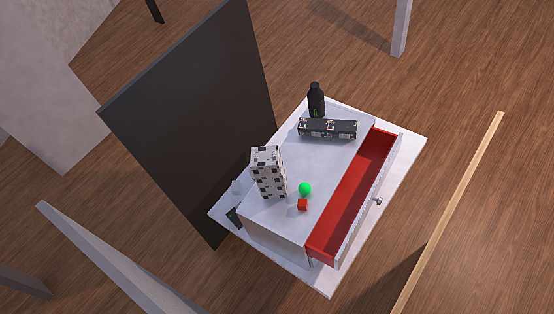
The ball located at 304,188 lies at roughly 3.6 ft from the camera.
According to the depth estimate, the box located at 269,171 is 3.3 ft from the camera.
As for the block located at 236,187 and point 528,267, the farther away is point 528,267.
